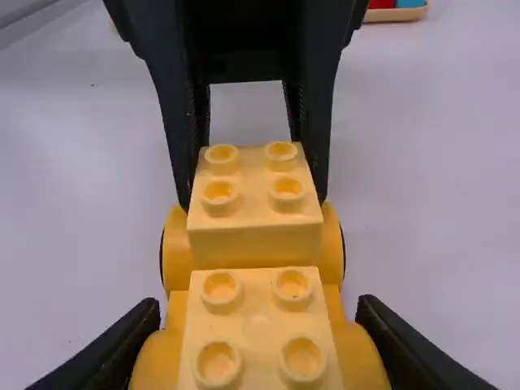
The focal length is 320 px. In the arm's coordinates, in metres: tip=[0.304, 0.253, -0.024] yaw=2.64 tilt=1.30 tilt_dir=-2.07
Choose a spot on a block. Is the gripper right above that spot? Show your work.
Block: pixel (258, 332)
Spot straight below the gripper: (263, 315)
Offset right in the picture ≈ -0.001 m
Offset up in the picture ≈ -0.017 m
Picture right, in the arm's axes = (cos(yaw), sin(yaw)) = (cos(2.64), sin(2.64)) = (-0.877, 0.481)
Picture up, in the arm's axes = (-sin(yaw), cos(yaw)) = (-0.481, -0.877)
Move = offset right × picture right + offset up × picture up = -0.001 × (-0.877, 0.481) + (-0.017) × (-0.481, -0.877) = (0.009, 0.014) m
New position = tip + move = (0.304, 0.253) + (0.009, 0.014) = (0.313, 0.267) m
Distance to move = √(0.009² + 0.014²) = 0.017 m
Lined up (within 0.02 m)? 0.017 < 0.02, so yes
